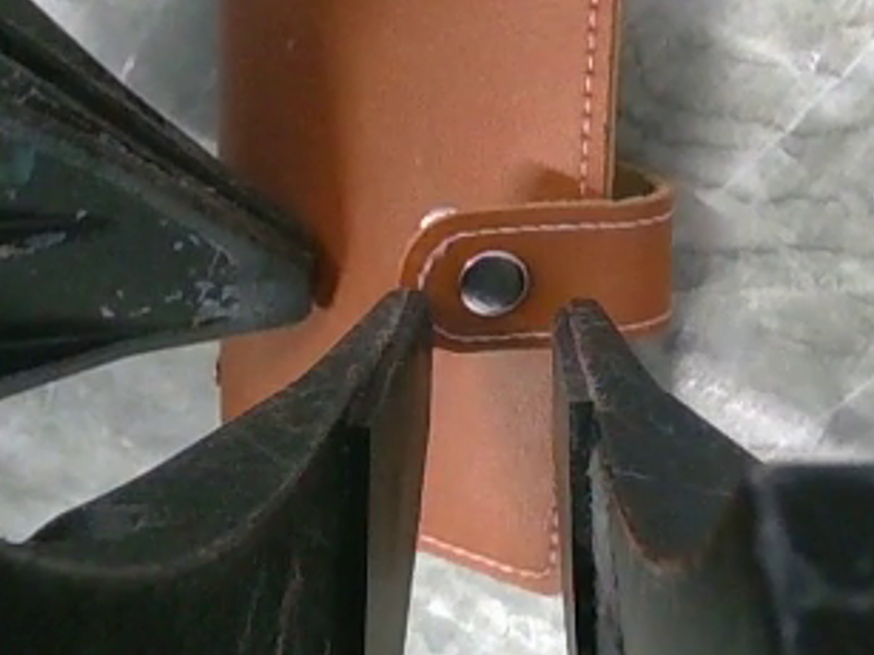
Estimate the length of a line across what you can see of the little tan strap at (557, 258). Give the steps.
Physical span ~ 4.0 cm
Edge pixels: (399, 277), (670, 246)
Span in the image = sqrt((670 - 399)**2 + (277 - 246)**2) = 273 px
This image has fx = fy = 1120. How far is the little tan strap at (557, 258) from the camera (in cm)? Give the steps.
Depth = focal length * physical span / span in the image = 1120 * 4.0 / 273 = 16.4 cm
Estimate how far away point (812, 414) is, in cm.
16.9
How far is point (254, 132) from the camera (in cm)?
18.4
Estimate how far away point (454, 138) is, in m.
0.167
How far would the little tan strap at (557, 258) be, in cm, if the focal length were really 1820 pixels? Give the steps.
Depth = focal length * physical span / span in the image = 1820 * 4.0 / 273 = 26.7 cm
